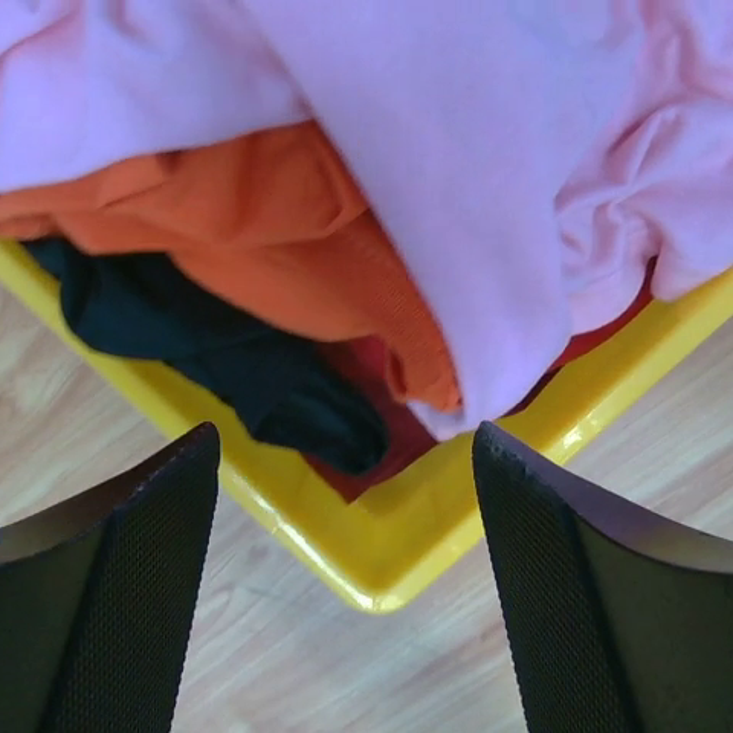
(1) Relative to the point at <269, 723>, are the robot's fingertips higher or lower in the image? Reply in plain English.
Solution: The robot's fingertips are higher in the image.
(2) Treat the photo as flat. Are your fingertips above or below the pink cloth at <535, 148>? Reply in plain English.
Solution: In the photo, the fingertips are below the pink cloth at <535, 148>.
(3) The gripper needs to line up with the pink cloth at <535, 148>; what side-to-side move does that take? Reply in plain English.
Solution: Roughly 5.2 cm right.
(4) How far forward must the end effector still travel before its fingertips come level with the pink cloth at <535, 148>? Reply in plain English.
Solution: Around 7.1 cm forward.
